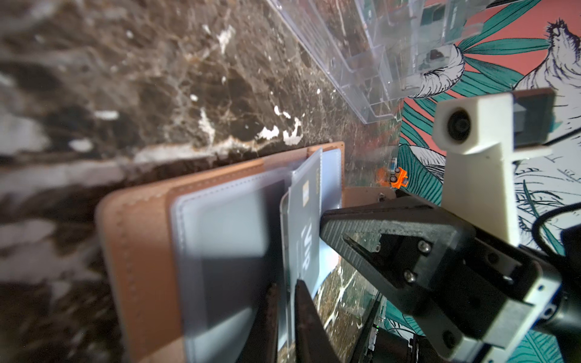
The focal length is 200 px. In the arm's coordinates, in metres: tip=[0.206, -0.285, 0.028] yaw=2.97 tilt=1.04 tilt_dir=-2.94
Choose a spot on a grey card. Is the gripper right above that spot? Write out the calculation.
Grey card: pixel (301, 204)
Going straight down, the gripper lands at: (284, 290)
Error right in the image ≈ 0.014 m
Error up in the image ≈ 0.035 m
Image right, in the arm's axes = (cos(yaw), sin(yaw)) = (cos(2.97), sin(2.97)) = (-0.985, 0.171)
Image up, in the arm's axes = (-sin(yaw), cos(yaw)) = (-0.171, -0.985)
Move = error right * image right + error up * image up = 0.014 * (-0.985, 0.171) + 0.035 * (-0.171, -0.985) = (-0.020, -0.032) m
Goal = tip + move = (0.206, -0.285) + (-0.020, -0.032) = (0.186, -0.317) m
Length of the move = sqrt((-0.020)^2 + (-0.032)^2) = 0.038 m
Lined up (within 0.02 m)? 0.038 >= 0.02, so no
